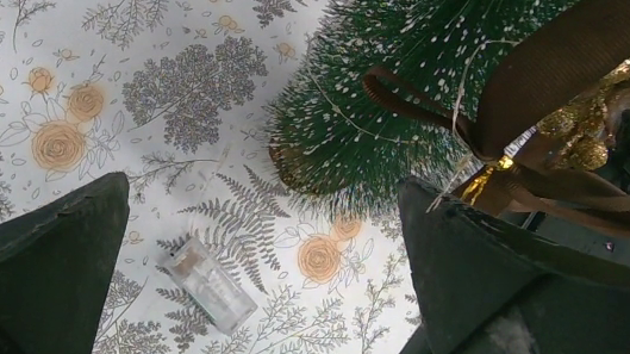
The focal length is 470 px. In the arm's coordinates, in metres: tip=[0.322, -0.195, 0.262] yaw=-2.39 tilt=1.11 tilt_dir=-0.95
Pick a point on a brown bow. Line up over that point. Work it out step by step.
Brown bow: at (599, 32)
Going straight down, the gripper lands at: (181, 214)
Error right in the image ≈ 0.063 m
Error up in the image ≈ 0.031 m
Image right, in the arm's axes = (cos(yaw), sin(yaw)) = (cos(-2.39), sin(-2.39)) = (-0.731, -0.683)
Image up, in the arm's axes = (-sin(yaw), cos(yaw)) = (0.683, -0.731)
Move = error right × image right + error up × image up = 0.063 × (-0.731, -0.683) + 0.031 × (0.683, -0.731) = (-0.025, -0.066) m
Goal = tip + move = (0.322, -0.195) + (-0.025, -0.066) = (0.297, -0.261) m
Length of the move = √((-0.025)² + (-0.066)²) = 0.071 m
Lined up before the move (within 0.02 m)? 0.071 ≥ 0.02, so no
